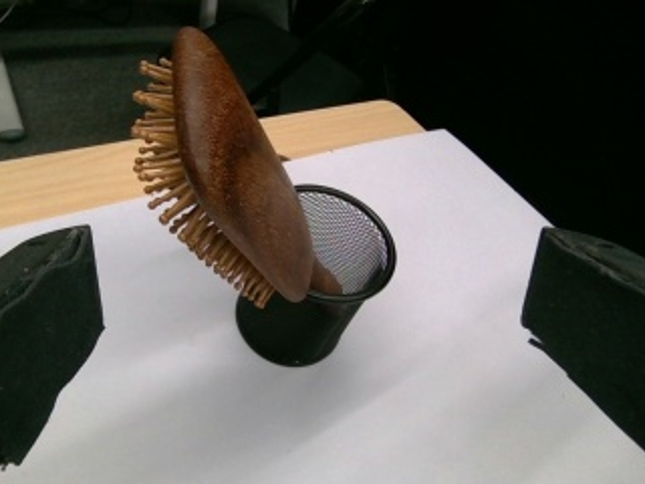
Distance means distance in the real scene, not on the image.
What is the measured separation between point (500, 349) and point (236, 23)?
3.336 feet

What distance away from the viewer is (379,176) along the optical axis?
486 millimetres

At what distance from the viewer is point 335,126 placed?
0.564 m

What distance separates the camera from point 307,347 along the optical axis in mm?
296

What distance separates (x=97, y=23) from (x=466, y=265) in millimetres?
1854

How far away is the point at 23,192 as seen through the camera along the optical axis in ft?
1.180

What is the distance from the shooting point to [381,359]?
0.342 m

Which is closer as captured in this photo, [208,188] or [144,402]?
[208,188]

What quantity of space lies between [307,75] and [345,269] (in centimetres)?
84.2

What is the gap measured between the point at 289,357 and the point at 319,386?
0.030 metres

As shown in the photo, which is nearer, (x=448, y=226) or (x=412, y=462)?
(x=412, y=462)

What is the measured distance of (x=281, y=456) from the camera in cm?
27.4

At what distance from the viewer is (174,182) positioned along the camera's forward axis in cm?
15.0

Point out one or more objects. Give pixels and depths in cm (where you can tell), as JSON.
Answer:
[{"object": "mesh cup", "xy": [315, 299]}, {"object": "brush", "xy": [234, 170], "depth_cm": 14.1}]

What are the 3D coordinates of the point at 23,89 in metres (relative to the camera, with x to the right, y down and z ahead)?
(-0.968, -0.494, 1.328)

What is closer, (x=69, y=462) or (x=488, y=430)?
(x=69, y=462)

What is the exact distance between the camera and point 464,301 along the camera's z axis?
0.407m

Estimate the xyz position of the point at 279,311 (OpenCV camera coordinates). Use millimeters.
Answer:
(-28, 44, 273)
